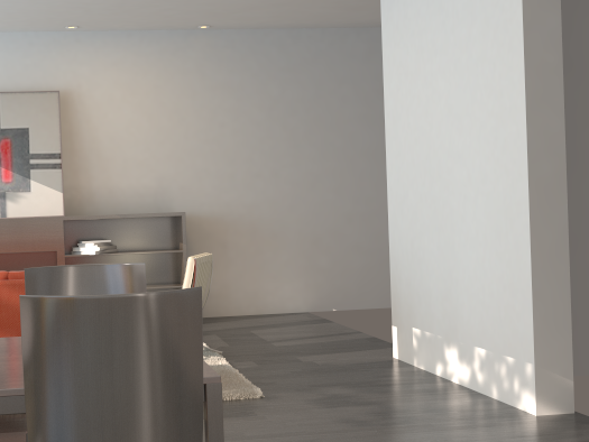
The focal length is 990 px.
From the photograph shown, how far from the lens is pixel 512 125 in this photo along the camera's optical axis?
5.64 meters

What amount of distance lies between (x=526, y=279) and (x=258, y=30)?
6166 millimetres

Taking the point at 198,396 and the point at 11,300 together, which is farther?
the point at 11,300

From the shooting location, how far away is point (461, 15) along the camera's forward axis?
20.4ft

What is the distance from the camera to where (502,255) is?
5821 millimetres

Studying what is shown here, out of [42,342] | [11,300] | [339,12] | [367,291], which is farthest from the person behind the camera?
[367,291]

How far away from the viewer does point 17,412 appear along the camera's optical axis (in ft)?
8.52

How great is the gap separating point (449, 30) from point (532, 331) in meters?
2.03

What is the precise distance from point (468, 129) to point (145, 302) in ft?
13.4

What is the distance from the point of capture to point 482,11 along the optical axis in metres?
5.94

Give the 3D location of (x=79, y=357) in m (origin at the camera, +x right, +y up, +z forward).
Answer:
(-0.53, -0.34, 2.43)

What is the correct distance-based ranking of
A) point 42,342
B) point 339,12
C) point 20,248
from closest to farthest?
point 42,342 < point 20,248 < point 339,12

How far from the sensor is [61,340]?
7.96 feet

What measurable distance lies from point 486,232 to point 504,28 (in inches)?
46.7

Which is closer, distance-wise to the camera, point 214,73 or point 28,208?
point 28,208

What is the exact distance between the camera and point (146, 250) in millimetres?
10348

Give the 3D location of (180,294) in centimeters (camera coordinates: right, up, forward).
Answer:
(-29, -19, 251)

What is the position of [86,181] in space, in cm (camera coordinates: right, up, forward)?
(-223, 43, 1052)

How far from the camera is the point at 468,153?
6.21m

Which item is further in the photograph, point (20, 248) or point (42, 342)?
point (20, 248)

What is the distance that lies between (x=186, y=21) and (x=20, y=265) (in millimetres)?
3051

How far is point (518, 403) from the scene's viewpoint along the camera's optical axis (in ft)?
18.7

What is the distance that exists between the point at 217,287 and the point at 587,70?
5264 millimetres
